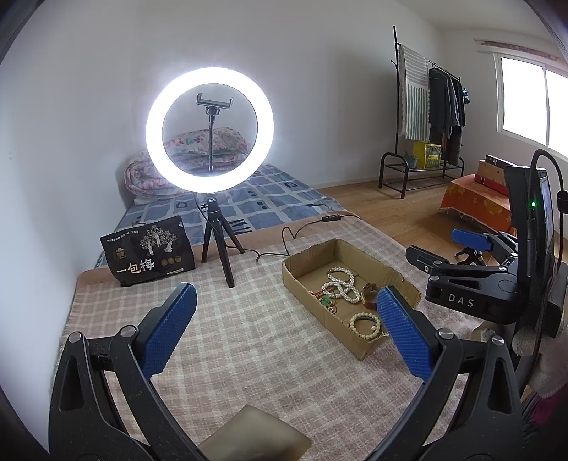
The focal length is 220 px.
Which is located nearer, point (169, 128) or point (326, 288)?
point (326, 288)

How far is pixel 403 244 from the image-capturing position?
1.158 meters

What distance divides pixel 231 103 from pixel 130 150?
1245 mm

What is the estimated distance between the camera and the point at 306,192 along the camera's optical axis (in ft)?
3.484

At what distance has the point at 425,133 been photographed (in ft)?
5.780

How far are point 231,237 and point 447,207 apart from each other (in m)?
1.685

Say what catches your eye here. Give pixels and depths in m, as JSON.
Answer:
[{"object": "bare checked blanket", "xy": [249, 355], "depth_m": 0.320}]

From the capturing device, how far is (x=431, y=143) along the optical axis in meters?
1.863

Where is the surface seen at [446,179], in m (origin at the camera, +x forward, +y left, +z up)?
(2.369, -2.217, 0.611)

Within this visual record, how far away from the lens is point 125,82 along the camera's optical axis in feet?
3.047

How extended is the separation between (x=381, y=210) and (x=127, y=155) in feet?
6.071

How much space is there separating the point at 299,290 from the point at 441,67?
2901 mm

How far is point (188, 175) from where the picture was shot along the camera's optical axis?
0.405 metres

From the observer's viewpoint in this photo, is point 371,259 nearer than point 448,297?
No

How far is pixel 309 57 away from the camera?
1415 millimetres

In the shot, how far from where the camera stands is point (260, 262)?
1.824 ft

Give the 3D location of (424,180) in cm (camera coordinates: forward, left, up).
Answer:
(224.7, -170.5, 52.9)

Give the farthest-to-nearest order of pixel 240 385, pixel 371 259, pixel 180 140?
pixel 180 140, pixel 371 259, pixel 240 385
